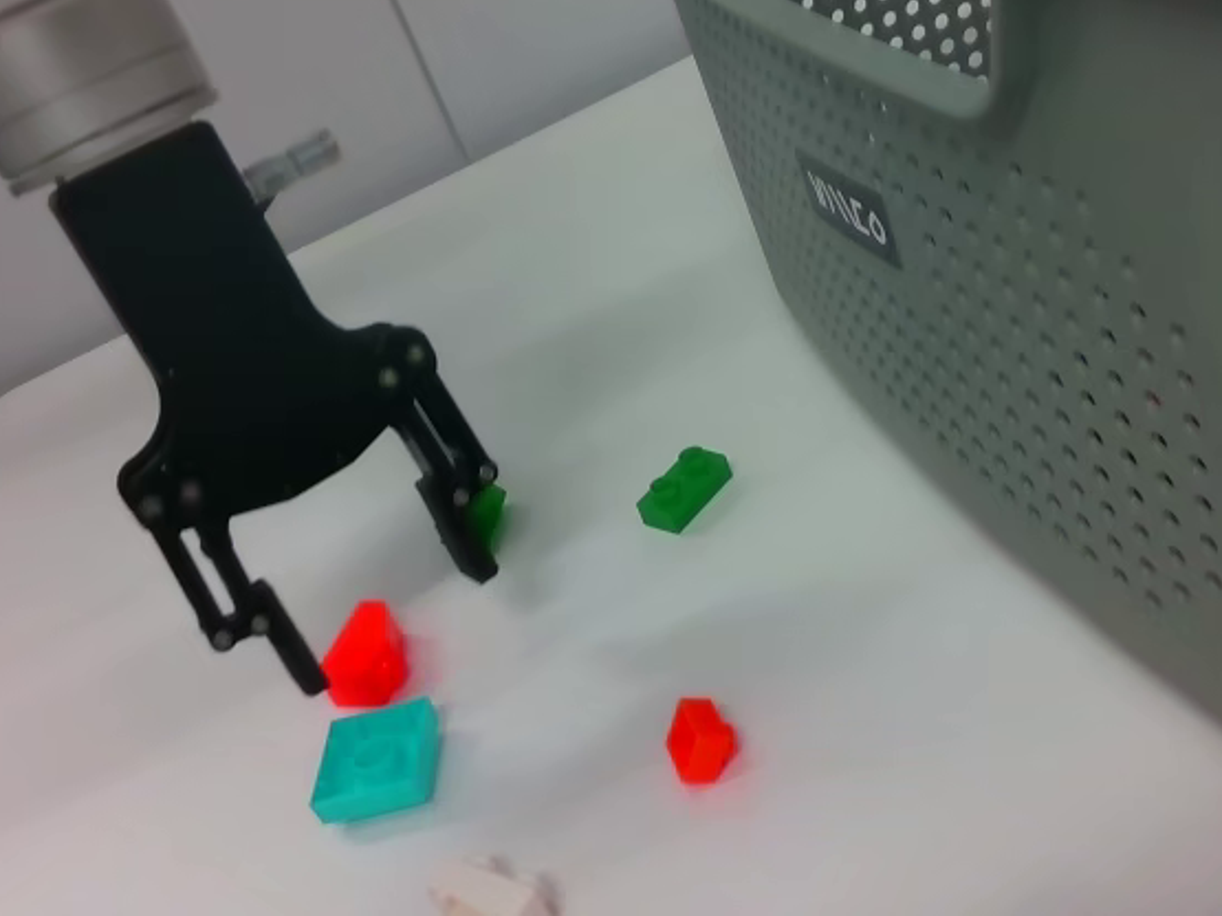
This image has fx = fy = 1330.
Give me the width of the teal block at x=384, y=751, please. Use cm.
3.5 cm
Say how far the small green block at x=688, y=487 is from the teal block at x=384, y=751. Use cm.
12.7 cm
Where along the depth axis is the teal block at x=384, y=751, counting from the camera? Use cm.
38.4 cm
